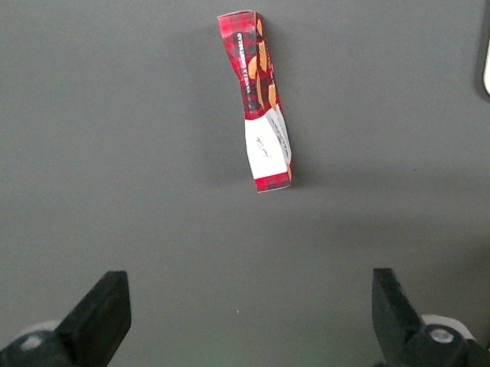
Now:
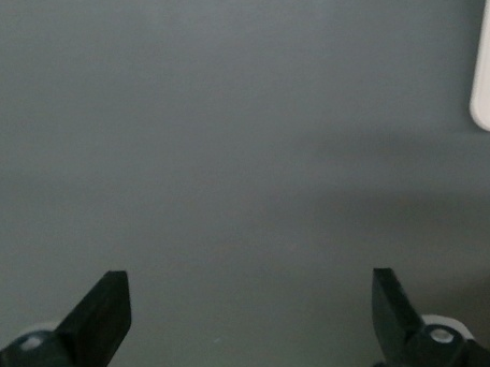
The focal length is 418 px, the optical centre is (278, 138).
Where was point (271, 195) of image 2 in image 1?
[297, 164]
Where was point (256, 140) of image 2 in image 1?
[285, 110]
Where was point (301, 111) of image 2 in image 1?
[328, 82]
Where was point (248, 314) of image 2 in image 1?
[271, 284]
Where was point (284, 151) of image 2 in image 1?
[311, 122]
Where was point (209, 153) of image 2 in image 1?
[238, 124]
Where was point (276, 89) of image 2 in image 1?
[306, 62]
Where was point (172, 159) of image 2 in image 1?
[202, 129]
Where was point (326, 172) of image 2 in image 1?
[350, 141]
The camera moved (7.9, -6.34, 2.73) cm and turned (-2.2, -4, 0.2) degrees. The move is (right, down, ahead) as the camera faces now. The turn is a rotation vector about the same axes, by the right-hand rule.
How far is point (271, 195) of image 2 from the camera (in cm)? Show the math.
In image 1: (297, 164)
Lens distortion: small
With the camera's turn undone = (297, 164) rotated by (2.2, 4, -0.2) degrees = (326, 148)
Shift in x = 326 − 271 = 55 px
Pixels from centre = 326 − 278 = 48 px
Depth = (focal length × move right − pixels from centre × move ahead) / shift = (418 × 7.9 − 48 × 2.73) / 55 = (3302.2 − 131.04) / 55 = 3171.16 / 55 = 57.7 cm
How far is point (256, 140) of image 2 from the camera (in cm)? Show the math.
In image 1: (285, 110)
Lens distortion: small
With the camera's turn undone = (285, 110) rotated by (2.2, 4, -0.2) degrees = (314, 94)
Shift in x = 314 − 256 = 58 px
Pixels from centre = 314 − 278 = 36 px
Depth = (focal length × move right − pixels from centre × move ahead) / shift = (418 × 7.9 − 36 × 2.73) / 58 = (3302.2 − 98.28) / 58 = 3203.92 / 58 = 55.2 cm
